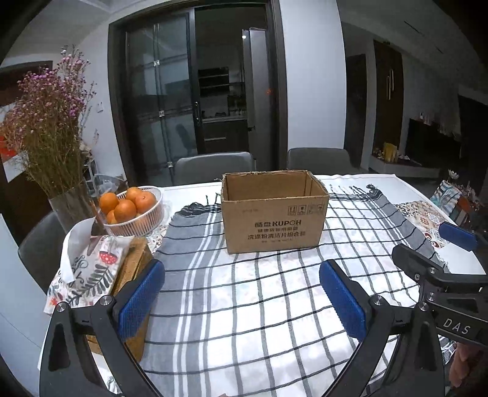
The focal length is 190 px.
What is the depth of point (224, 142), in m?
3.369
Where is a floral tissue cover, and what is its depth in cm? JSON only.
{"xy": [95, 267], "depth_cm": 23.6}
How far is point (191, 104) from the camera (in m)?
1.420
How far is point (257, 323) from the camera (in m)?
0.294
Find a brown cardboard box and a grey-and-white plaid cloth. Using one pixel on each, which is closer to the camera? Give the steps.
Brown cardboard box: pixel (270, 211), depth ~ 38.2 cm
Grey-and-white plaid cloth: pixel (239, 324), depth ~ 29.4 cm
Comparison: 29.4 < 38.2
Closer to the camera: grey-and-white plaid cloth
